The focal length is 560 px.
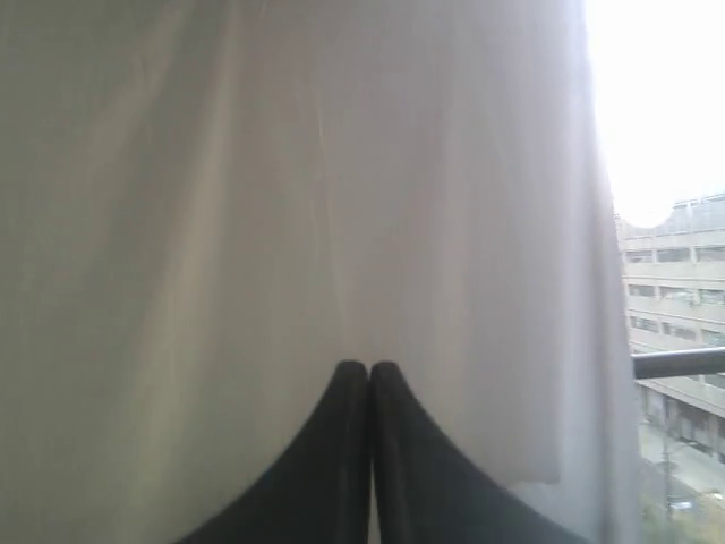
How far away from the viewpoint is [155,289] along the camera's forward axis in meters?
0.636

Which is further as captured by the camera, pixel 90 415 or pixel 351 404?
pixel 90 415

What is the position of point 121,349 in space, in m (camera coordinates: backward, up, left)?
(-0.637, -0.113, 0.272)

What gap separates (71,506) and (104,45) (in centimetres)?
51.6

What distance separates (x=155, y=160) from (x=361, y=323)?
0.306 metres

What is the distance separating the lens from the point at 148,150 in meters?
0.627

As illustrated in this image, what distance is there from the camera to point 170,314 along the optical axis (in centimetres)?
64.4

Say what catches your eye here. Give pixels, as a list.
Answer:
- building [674,295]

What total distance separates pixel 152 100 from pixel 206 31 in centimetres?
9.9

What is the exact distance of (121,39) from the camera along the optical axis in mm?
616

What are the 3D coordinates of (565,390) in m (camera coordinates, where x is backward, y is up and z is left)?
(-0.739, -0.185, -0.269)

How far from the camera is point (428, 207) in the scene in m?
0.699

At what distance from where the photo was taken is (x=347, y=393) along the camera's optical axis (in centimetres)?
10.1

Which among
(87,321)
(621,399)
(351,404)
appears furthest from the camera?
(621,399)

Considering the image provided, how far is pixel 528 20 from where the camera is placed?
71.3 centimetres

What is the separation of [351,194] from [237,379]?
0.853 feet

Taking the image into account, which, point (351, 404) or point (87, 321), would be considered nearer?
point (351, 404)

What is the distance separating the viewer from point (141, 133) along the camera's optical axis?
0.625 metres
